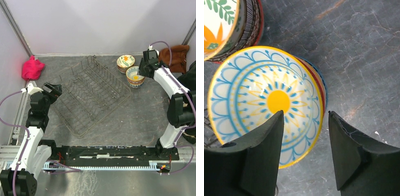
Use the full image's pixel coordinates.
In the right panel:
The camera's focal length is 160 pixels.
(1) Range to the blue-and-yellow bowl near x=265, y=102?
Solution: 0.197 m
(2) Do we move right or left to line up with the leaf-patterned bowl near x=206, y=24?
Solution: left
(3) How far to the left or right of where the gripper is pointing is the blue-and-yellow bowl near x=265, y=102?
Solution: left: 0.050 m
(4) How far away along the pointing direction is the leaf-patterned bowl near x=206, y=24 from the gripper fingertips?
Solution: 0.132 m
